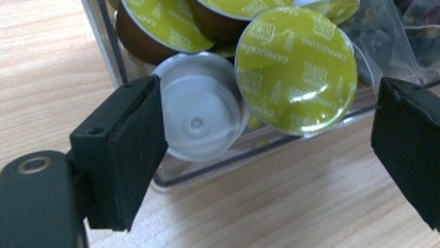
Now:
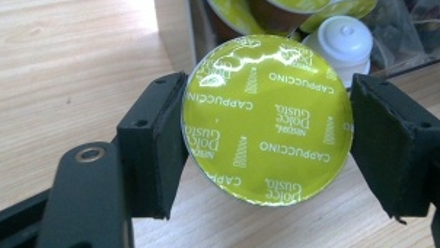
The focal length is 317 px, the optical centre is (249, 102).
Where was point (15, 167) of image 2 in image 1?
out of view
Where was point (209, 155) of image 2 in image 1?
moved
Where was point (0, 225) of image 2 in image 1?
on the gripper
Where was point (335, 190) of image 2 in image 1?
[308, 239]
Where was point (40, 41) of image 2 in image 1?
out of view
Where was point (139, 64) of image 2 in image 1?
[77, 79]
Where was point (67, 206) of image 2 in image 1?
on the gripper
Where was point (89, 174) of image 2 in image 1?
on the gripper
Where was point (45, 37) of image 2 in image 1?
out of view
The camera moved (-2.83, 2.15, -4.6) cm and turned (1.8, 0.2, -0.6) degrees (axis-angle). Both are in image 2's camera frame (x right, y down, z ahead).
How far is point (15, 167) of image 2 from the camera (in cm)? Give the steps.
In image 1: out of view, so can't triangulate
Depth by eye ≈ 20.5 cm
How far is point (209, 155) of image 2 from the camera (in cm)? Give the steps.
In image 1: it moved, so can't triangulate
Depth by eye ≈ 8.1 cm
